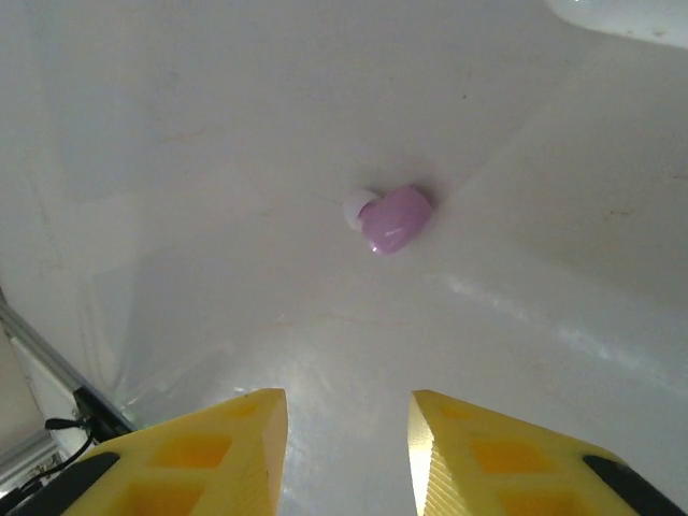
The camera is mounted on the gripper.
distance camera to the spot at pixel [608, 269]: 9.8 centimetres.
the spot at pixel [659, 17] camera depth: 7.6 centimetres.
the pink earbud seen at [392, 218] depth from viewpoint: 11.9 centimetres.
